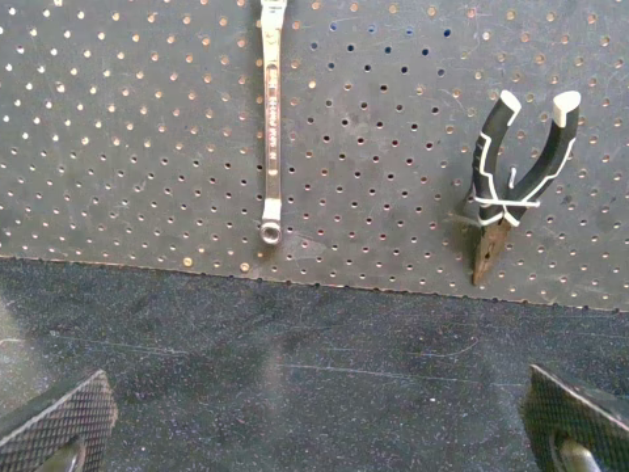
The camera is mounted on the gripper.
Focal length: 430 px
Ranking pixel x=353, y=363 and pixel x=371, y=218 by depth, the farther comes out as pixel x=371, y=218.
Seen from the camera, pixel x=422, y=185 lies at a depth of thirty-four centimetres.
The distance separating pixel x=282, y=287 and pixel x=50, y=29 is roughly twenty-seven centimetres.
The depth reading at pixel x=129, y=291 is thirty-six centimetres.
